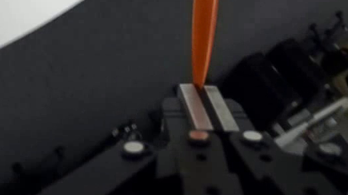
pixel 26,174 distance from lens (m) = 3.25
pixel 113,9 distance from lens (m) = 2.21
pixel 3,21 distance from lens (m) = 0.59
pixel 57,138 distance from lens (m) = 3.08
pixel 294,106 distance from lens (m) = 4.02
